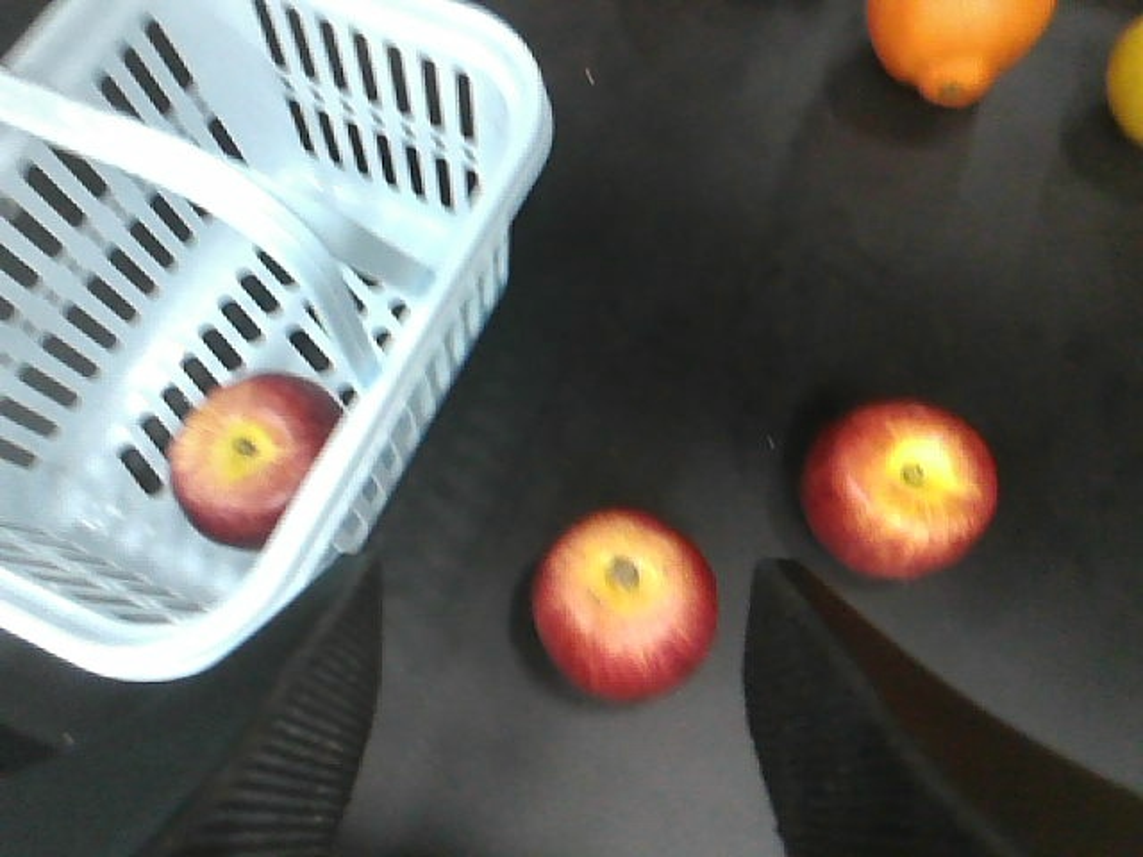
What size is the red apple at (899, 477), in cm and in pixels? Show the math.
Real size ≈ 8.0 cm
Edges: (899, 400), (899, 577)
Size in the image = 577 − 400 = 177 px
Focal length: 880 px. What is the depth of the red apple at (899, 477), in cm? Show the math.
Depth = focal length × real size ÷ size in the image = 880 × 8.0 ÷ 177 = 39.8 cm
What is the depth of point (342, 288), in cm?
25.0
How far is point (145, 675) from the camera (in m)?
0.269
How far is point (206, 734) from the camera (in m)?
0.074
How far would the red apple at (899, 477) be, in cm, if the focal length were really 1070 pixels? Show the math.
Depth = focal length × real size ÷ size in the image = 1070 × 8.0 ÷ 177 = 48.4 cm
